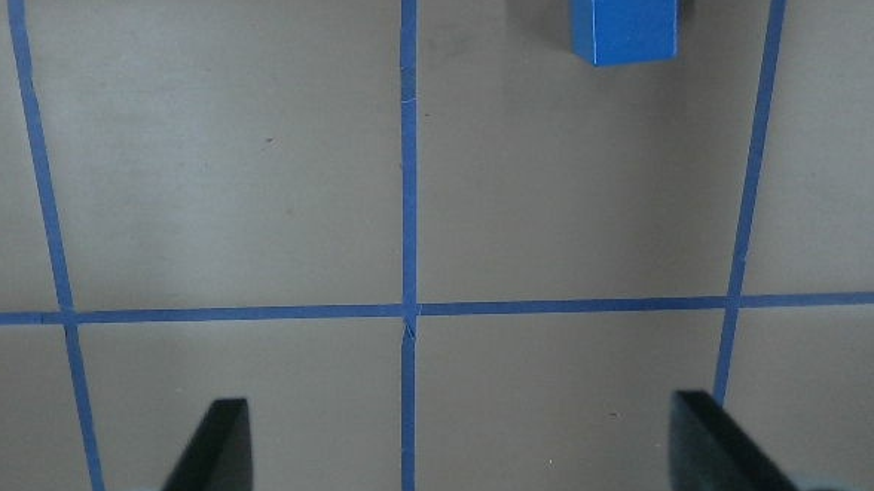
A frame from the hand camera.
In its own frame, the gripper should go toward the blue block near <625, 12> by 4.4 inches right and 4.5 inches up.
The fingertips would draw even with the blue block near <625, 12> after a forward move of 9.7 inches.
